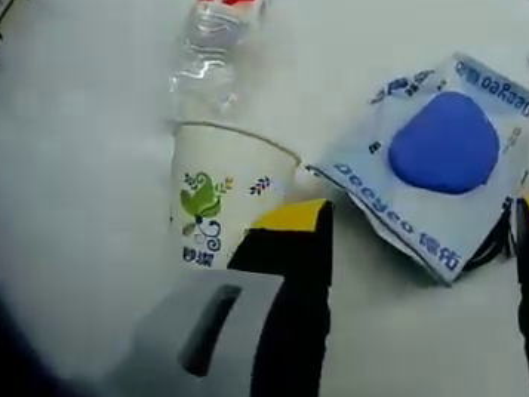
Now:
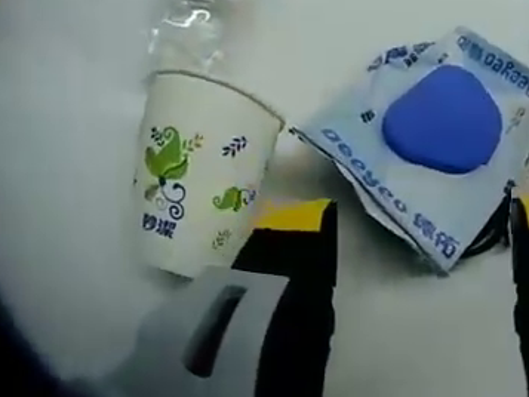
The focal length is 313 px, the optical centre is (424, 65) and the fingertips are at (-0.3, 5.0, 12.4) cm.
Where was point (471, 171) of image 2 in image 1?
[471, 190]
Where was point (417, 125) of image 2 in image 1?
[420, 151]
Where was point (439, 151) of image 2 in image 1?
[441, 174]
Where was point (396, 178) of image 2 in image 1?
[402, 202]
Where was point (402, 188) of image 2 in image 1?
[408, 211]
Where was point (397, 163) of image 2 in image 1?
[403, 188]
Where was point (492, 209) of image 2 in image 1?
[492, 224]
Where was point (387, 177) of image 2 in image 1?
[394, 201]
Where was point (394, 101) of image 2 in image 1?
[399, 131]
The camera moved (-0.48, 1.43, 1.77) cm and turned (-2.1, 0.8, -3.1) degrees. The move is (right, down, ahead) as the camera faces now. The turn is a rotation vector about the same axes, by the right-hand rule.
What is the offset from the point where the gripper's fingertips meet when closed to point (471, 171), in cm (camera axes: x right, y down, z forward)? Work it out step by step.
Match in image 1: (471, 190)
Lens distortion: small
Without the rotation = (471, 190) rotated by (2.1, -0.8, 3.1) degrees = (460, 179)
Disparity in x = 460 - 471 = -11 px
Pixels from centre = 460 - 424 = 36 px
Depth = (focal length * move right - pixels from centre * move ahead) / disparity = (313 * (-0.48) - 36 * 1.77) / (-11) = (-150.24 - 63.72) / (-11) = -213.96 / (-11) = 19.5 cm
Right of the camera ~ 3.1 cm
Down from the camera ~ 6.9 cm
From the fingertips = (right, down, depth) - fingertips = (3.1, 6.9, 19.5) - (-0.3, 5.0, 12.4) = (3.4, 1.9, 7.1) cm
If I closed now, would that point be between the fingertips? no
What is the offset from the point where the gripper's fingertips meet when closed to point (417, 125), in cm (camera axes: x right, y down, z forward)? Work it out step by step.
Match in image 1: (420, 151)
Lens distortion: too large to triangulate
Depth ~ 19.5 cm
Right of the camera = (x - centre x) * depth / focal length = (417 - 424) * 19.5 / 313 = -0.4 cm
Down from the camera = (y - centre y) * depth / focal length = (125 - 65) * 19.5 / 313 = 3.7 cm
From the fingertips = (right, down, depth) - fingertips = (-0.4, 3.7, 19.5) - (-0.3, 5.0, 12.4) = (-0.1, -1.3, 7.1) cm
If I closed now, would that point be between the fingertips? no
